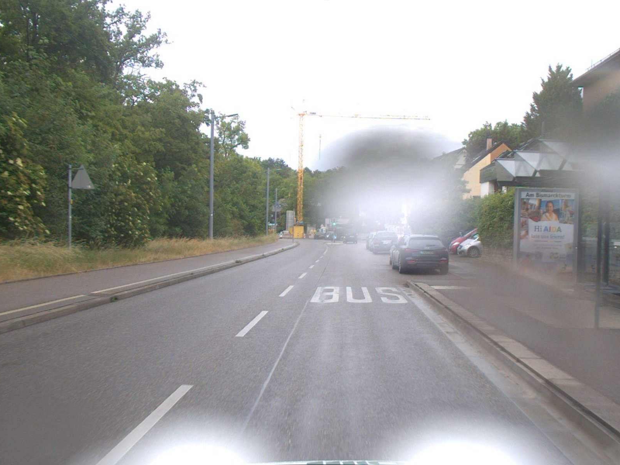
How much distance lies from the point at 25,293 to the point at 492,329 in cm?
924

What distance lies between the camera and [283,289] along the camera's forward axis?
661 inches

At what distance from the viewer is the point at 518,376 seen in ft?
21.8

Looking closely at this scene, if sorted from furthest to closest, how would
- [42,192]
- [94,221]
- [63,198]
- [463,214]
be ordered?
[463,214] → [94,221] → [63,198] → [42,192]

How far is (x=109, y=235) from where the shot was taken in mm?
27223

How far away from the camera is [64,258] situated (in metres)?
18.9

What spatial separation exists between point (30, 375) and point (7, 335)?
8.35ft

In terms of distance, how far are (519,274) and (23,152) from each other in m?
14.4

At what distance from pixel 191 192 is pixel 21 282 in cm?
2711

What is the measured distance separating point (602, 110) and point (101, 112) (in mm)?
24764

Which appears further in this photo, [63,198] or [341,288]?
[63,198]

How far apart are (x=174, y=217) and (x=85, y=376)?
36018 millimetres

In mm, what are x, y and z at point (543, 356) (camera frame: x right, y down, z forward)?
(2591, 1315, 6893)

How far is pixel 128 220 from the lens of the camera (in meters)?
27.9

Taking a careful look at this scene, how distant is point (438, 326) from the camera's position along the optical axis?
10.5 meters

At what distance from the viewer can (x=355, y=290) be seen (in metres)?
17.0

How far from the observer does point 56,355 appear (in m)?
7.26

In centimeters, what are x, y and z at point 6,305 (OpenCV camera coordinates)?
(-524, 120, 1094)

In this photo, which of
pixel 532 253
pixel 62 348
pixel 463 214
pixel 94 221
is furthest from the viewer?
pixel 463 214

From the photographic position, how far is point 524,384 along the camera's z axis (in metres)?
6.28

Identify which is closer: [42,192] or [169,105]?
[42,192]

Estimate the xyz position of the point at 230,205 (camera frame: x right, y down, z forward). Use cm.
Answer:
(-756, -246, 6002)

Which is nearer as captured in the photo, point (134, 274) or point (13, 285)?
point (13, 285)
